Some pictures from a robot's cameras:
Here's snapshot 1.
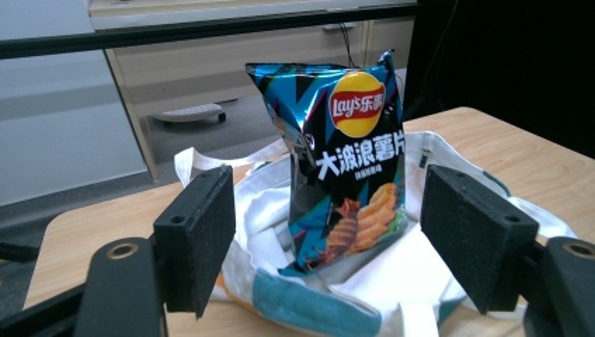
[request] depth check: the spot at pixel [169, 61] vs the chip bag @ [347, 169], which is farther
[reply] the spot at pixel [169, 61]
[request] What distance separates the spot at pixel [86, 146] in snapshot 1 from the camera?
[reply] 1215 mm
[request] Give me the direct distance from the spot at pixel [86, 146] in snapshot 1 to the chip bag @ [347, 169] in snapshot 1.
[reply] 1306 mm
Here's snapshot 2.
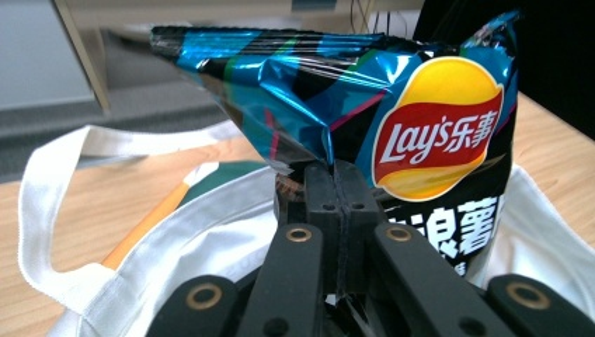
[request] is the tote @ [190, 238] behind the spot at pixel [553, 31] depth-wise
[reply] no
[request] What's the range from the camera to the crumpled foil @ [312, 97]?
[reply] 91 mm
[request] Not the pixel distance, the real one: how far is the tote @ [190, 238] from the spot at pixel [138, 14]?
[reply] 1113 mm
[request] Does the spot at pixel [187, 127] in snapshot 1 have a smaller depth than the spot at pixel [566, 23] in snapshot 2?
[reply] no
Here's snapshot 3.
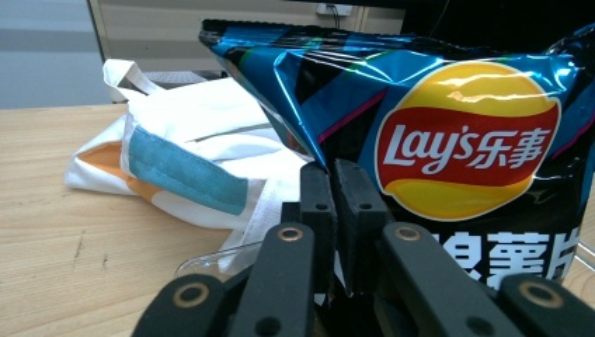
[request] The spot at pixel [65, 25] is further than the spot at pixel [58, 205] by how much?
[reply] 790 mm
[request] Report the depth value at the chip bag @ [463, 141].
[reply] 115 mm
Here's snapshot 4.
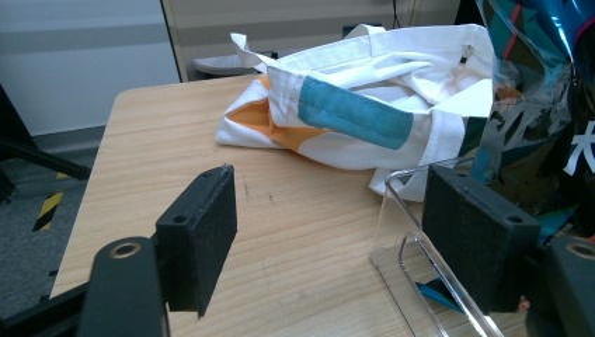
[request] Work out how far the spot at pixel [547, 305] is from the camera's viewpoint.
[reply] 60 mm
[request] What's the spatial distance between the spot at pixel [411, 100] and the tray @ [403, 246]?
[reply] 243 mm
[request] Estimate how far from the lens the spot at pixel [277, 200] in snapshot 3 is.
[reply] 187 mm
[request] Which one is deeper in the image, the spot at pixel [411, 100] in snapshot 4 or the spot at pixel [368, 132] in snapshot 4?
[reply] the spot at pixel [411, 100] in snapshot 4
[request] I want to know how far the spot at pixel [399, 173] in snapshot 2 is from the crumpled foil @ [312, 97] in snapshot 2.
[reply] 40 mm
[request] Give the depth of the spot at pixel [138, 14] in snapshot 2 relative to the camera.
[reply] 1027 mm
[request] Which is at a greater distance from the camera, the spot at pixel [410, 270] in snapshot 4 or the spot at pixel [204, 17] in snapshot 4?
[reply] the spot at pixel [204, 17] in snapshot 4
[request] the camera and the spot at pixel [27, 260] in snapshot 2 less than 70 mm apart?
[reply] no
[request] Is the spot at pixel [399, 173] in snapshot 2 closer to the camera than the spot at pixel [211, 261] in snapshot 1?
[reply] no
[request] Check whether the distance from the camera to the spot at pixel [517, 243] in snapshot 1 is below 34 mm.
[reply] no
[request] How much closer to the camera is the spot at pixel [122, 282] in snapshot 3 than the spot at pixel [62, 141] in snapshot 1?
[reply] 937 mm
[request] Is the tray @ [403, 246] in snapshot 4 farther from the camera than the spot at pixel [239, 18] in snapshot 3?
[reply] no
